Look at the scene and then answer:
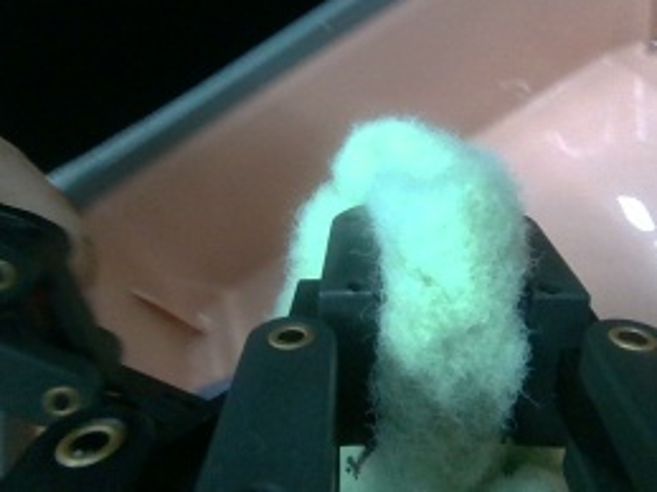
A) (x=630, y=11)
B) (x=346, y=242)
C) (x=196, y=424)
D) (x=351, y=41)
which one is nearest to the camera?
(x=196, y=424)

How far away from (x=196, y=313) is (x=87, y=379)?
0.16 metres

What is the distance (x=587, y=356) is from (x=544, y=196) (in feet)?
0.50

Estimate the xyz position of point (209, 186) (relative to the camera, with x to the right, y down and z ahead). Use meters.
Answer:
(-0.044, -0.022, 0.210)

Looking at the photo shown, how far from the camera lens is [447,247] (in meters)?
0.08

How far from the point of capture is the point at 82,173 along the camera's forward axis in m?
0.20

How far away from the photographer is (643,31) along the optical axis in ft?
0.70

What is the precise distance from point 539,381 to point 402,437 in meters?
0.02

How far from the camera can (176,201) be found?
21.0cm

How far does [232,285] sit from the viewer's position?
24.8 centimetres

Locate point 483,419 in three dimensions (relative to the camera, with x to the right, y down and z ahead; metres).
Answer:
(0.023, 0.025, 0.080)

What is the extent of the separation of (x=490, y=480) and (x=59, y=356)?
69 millimetres

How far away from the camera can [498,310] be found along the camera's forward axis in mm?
77

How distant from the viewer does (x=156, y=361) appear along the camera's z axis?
0.22 metres

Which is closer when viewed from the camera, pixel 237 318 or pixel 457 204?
pixel 457 204

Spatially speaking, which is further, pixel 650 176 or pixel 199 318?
pixel 199 318

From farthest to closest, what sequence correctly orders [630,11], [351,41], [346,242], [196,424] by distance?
[630,11] → [351,41] → [346,242] → [196,424]

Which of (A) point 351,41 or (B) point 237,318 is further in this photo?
(B) point 237,318

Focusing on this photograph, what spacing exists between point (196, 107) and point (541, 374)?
14.9 centimetres

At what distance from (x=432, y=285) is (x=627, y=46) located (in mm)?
202

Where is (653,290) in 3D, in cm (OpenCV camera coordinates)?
(10.8, 1.5, 17.5)

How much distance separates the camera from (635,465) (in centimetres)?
5.4

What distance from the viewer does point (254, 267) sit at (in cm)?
24.6
